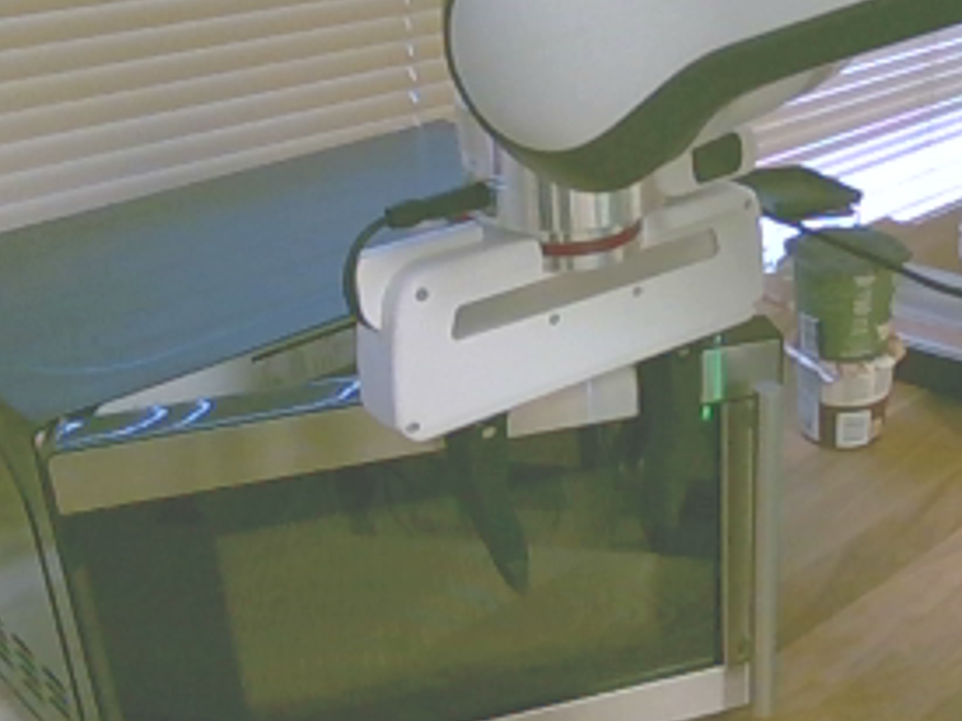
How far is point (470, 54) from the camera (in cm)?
43.3
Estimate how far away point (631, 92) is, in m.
0.416
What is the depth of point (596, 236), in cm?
58.5
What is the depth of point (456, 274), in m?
0.559
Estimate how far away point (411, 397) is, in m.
0.563
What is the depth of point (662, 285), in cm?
63.1
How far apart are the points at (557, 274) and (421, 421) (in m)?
0.085
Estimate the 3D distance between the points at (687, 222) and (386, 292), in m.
0.145
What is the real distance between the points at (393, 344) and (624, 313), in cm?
11.3
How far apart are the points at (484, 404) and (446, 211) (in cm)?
8.4
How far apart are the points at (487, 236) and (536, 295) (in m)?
0.037
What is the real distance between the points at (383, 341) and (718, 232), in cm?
16.9
